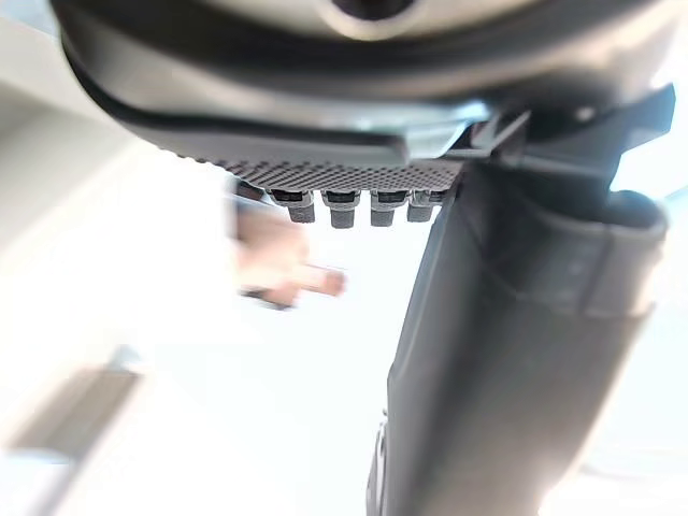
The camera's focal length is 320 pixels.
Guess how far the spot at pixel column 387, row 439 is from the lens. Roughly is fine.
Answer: Roughly 3 inches
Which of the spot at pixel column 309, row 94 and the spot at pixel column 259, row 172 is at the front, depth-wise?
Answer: The spot at pixel column 309, row 94
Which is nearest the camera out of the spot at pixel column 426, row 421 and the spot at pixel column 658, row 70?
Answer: The spot at pixel column 658, row 70
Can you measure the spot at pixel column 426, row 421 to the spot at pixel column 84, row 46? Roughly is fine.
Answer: Roughly 3 inches
